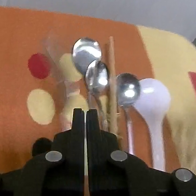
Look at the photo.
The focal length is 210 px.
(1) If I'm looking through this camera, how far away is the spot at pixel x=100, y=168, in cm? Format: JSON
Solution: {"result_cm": 8.2}
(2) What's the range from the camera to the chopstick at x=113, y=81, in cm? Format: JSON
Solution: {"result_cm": 25.5}
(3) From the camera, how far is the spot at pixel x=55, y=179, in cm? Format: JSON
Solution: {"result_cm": 7.7}
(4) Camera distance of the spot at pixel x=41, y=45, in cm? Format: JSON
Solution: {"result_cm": 26.1}
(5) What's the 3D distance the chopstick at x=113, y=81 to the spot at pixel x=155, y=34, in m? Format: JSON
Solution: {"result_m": 0.168}
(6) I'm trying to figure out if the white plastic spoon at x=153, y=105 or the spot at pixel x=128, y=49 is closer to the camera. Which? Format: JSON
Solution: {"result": "white plastic spoon at x=153, y=105"}
